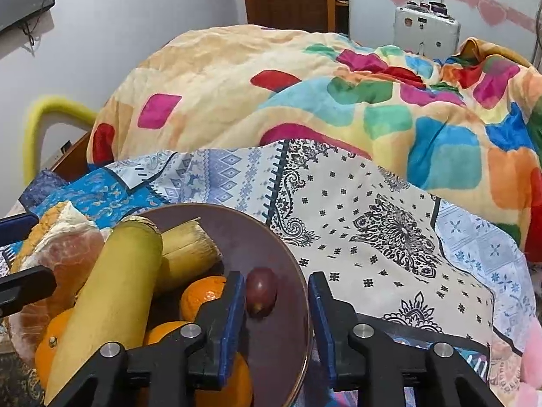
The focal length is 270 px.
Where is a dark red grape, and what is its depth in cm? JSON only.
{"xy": [260, 283], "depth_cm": 15.2}
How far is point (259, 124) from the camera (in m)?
0.337
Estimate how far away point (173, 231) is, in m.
0.167
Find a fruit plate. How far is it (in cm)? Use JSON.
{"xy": [275, 342], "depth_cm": 13.5}
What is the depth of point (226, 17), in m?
1.937
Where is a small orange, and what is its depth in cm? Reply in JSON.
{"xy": [207, 289], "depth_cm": 13.5}
